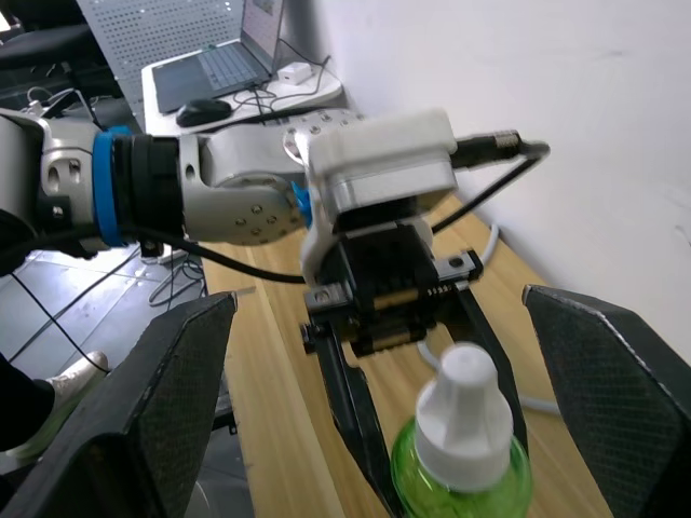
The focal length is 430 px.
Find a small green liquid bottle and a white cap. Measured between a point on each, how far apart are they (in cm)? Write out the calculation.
Small green liquid bottle: pixel (459, 461), depth ≈ 11.4 cm
White cap: pixel (464, 421), depth ≈ 11.1 cm
Gap across the image ≈ 1.2 cm
Depth gap = 11.4 − 11.1 = 0.3 cm
Straight-line distance = √(gap across the image² + depth gap²) = √(1.2² + 0.3²) = 1.2 cm
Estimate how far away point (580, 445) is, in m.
0.082
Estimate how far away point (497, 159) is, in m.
0.154
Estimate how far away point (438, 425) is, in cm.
11.6
